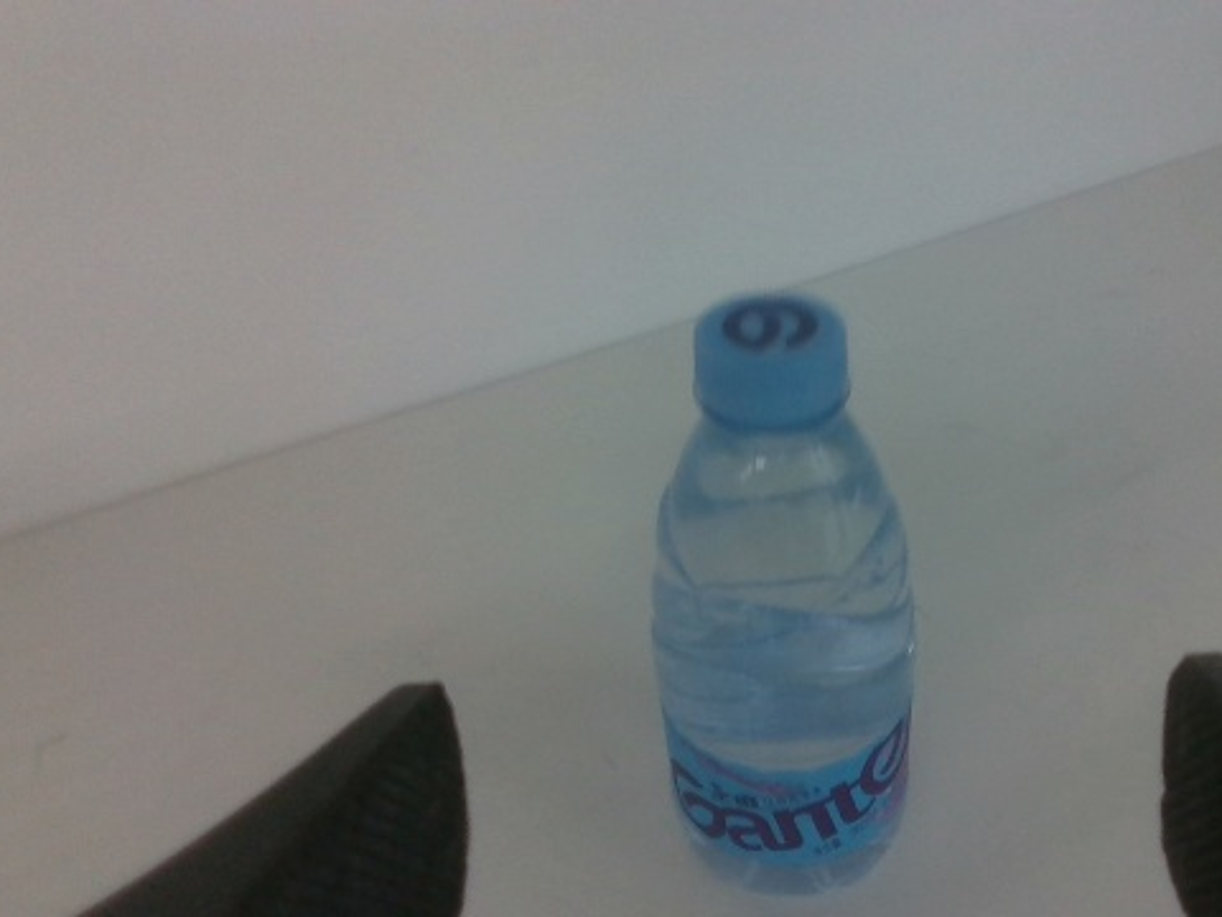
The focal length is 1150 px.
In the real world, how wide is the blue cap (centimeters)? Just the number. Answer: 2.8
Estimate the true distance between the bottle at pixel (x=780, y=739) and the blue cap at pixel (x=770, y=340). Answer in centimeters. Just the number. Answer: 9.1
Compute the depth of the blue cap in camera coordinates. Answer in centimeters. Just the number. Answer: 21.0
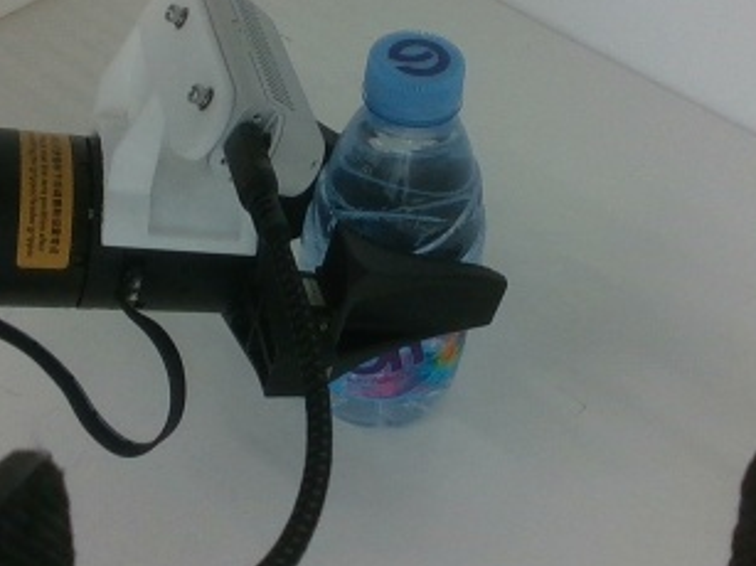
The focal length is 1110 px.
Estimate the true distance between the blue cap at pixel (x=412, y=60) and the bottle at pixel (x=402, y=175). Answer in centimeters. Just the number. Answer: 3.6
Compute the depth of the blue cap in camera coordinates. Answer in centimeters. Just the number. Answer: 33.3
